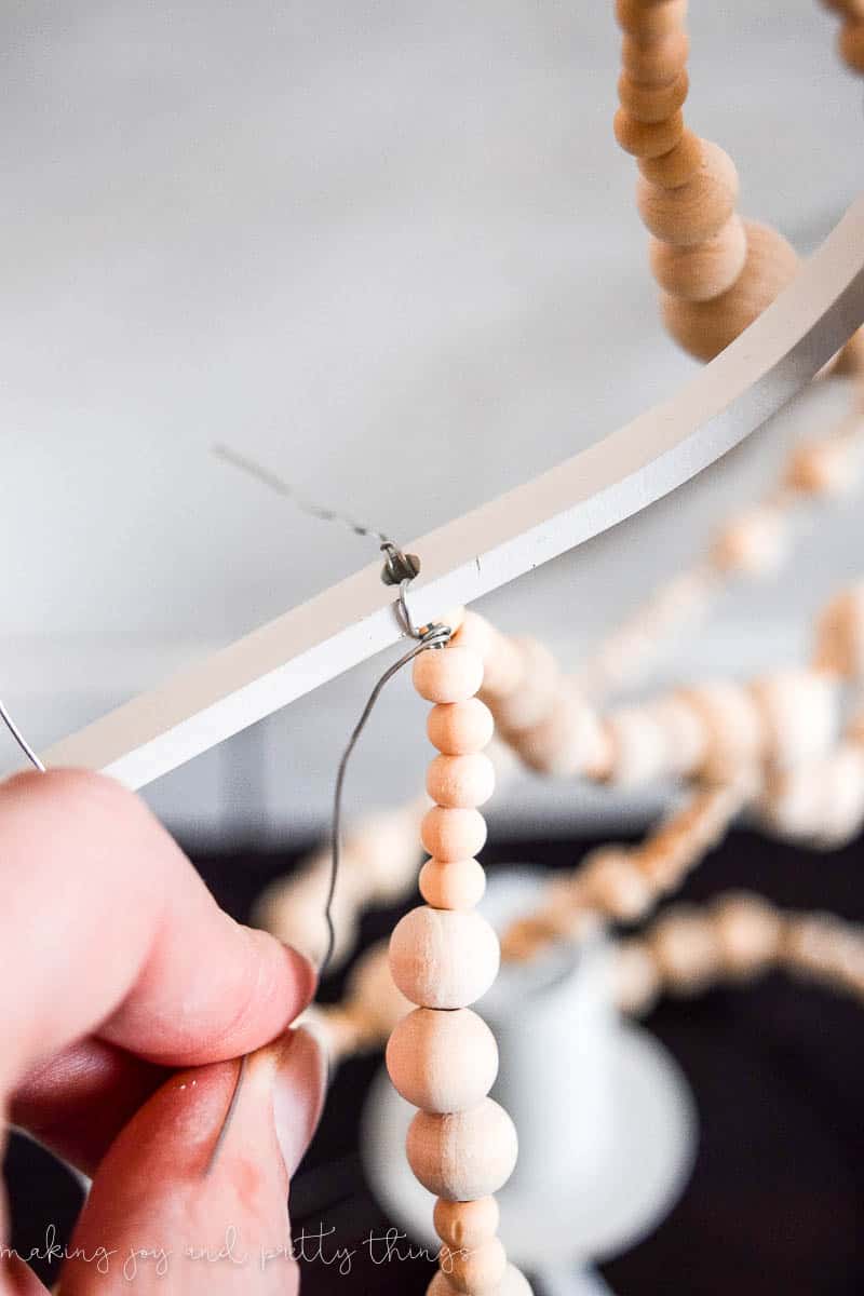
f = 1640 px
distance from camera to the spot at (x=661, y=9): 19 cm
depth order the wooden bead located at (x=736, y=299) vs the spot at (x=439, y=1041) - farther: the wooden bead located at (x=736, y=299)
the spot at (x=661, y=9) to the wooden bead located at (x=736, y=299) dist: 4 cm
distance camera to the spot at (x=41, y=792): 16 cm
